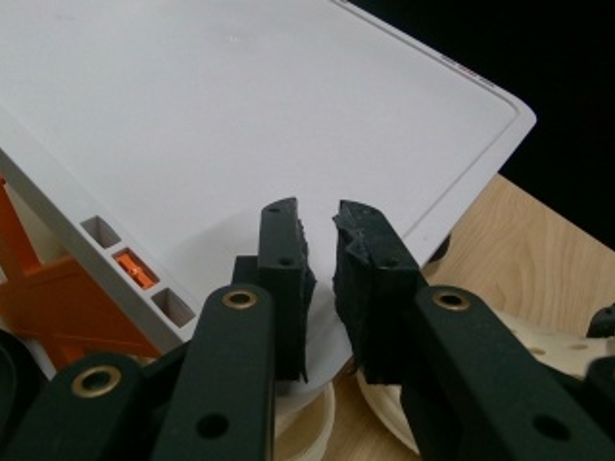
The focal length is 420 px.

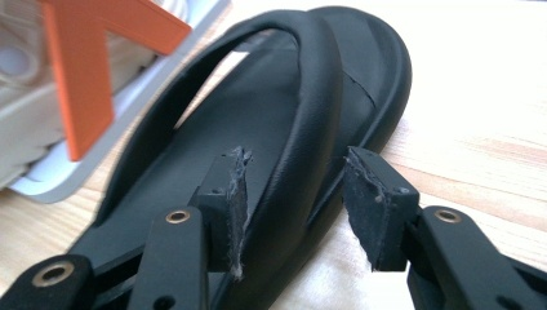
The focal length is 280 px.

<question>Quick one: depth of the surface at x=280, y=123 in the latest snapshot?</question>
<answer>0.168 m</answer>
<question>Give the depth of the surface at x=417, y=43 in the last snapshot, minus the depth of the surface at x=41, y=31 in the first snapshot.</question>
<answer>0.062 m</answer>
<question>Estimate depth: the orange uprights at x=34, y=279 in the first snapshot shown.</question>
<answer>0.138 m</answer>
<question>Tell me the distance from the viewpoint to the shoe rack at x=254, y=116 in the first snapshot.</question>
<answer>0.157 m</answer>
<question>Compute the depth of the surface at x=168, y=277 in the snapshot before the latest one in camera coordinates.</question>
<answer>0.083 m</answer>
